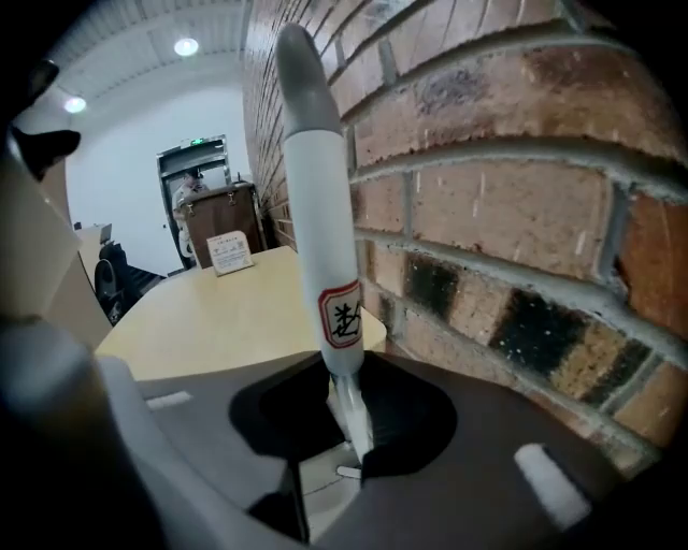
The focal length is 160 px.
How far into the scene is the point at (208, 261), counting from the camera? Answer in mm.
Roughly 717 mm.
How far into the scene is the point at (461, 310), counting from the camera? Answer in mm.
Roughly 96 mm.
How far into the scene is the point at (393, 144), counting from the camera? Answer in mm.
Roughly 98 mm.
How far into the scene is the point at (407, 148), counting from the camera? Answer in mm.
Roughly 91 mm.
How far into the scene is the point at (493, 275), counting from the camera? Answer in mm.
Roughly 72 mm.
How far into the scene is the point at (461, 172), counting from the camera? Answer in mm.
Roughly 69 mm.
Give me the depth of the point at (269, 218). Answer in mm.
Roughly 1097 mm.
